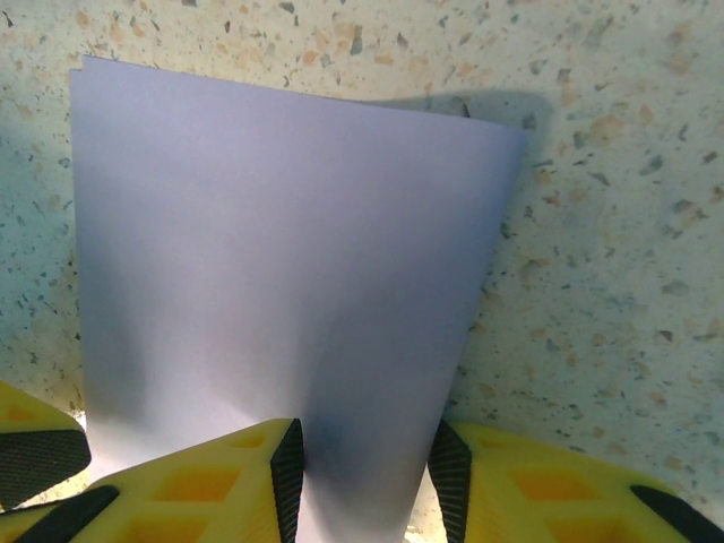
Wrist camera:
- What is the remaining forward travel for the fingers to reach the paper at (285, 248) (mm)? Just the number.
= 14
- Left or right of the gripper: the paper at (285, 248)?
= left
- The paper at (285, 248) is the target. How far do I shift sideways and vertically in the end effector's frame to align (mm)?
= left 17; up 38
